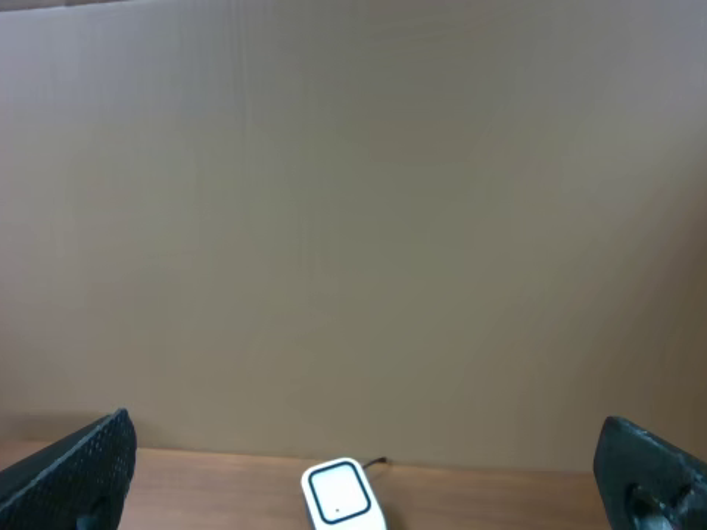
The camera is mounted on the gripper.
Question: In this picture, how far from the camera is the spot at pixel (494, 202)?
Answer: 66.7 cm

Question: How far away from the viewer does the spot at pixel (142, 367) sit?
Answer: 86.6 cm

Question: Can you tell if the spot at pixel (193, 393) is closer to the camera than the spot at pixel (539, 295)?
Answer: no

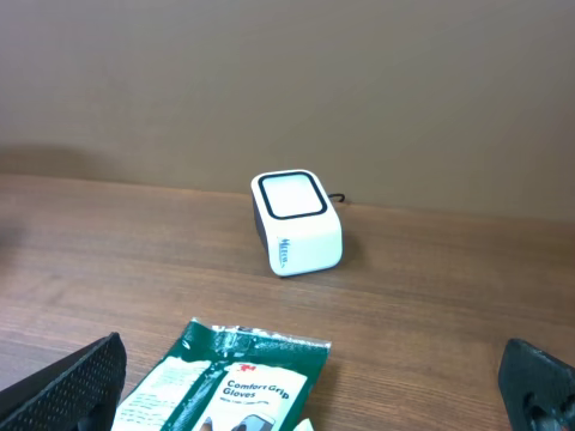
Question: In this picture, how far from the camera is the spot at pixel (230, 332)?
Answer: 35.8 cm

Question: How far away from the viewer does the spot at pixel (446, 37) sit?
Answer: 50.0 cm

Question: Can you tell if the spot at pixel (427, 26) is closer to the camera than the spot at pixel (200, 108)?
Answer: yes

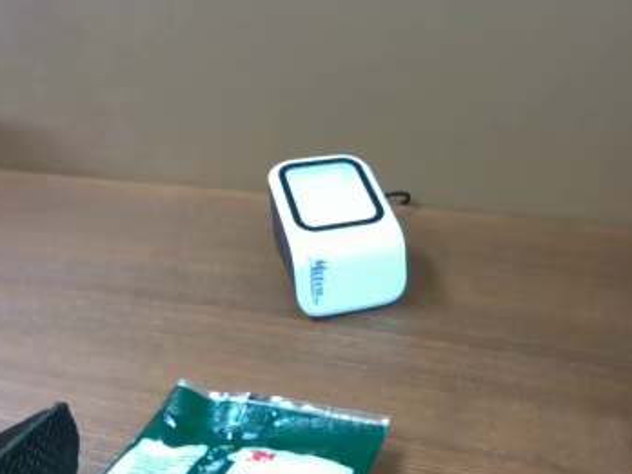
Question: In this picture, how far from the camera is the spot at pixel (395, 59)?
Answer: 57.9 cm

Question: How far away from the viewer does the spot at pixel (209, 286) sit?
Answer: 50.5 cm

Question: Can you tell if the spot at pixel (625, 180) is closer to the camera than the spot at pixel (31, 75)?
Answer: yes

